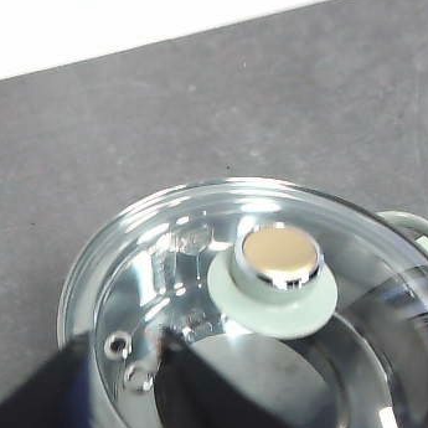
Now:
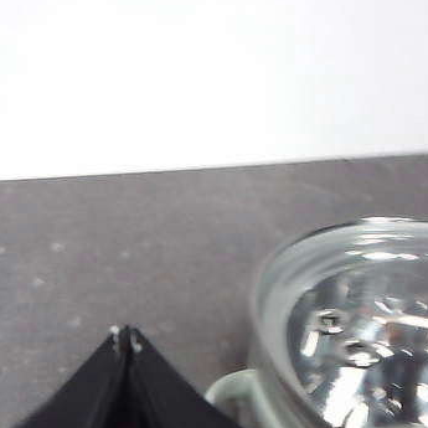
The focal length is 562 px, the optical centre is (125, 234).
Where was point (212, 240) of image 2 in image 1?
[48, 168]
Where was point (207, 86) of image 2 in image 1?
out of view
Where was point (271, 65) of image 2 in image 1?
out of view
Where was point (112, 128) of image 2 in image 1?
out of view
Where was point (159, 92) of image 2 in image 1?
out of view
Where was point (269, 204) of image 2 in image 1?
[100, 112]
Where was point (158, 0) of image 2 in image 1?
out of view
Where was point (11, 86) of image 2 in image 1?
out of view
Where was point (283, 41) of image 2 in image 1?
out of view
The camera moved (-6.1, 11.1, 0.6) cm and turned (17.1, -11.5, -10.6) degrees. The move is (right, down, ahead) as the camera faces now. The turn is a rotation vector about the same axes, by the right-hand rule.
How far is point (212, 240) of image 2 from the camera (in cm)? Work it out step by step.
Same point in image 1: (48, 168)
Lens distortion: small
Without the rotation = (48, 168) rotated by (-17.1, 11.5, 10.6) degrees = (159, 334)
Disparity in y = 334 - 240 = 94 px
Pixels from centre = 334 - 234 = 100 px
Depth = (focal length × move down - pixels from centre × move ahead) / disparity = (562 × 11.1 - 100 × 0.6) / 94 = (6238.2 - 60) / 94 = 6178.2 / 94 = 65.7 cm
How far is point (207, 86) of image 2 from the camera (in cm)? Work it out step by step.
Same point in image 1: out of view, so can't triangulate
Estimated depth ≈ 78.5 cm
